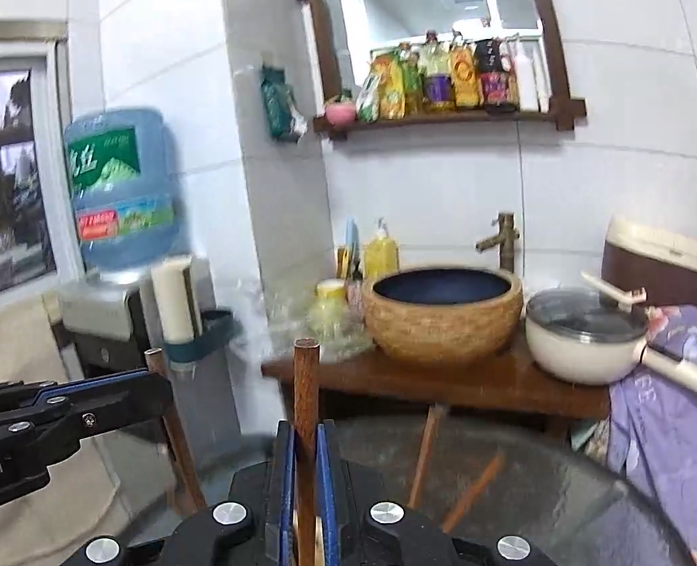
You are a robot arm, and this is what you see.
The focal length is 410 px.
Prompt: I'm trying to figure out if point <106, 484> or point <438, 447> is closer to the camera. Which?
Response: point <438, 447>

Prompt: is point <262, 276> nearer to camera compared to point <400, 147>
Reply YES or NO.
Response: YES

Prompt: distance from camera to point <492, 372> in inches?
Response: 32.3

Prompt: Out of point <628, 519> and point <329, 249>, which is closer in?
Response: point <628, 519>

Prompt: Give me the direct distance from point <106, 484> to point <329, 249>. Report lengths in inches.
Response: 41.2

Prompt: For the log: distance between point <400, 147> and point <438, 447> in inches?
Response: 33.5

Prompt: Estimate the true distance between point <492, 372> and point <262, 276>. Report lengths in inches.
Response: 22.7

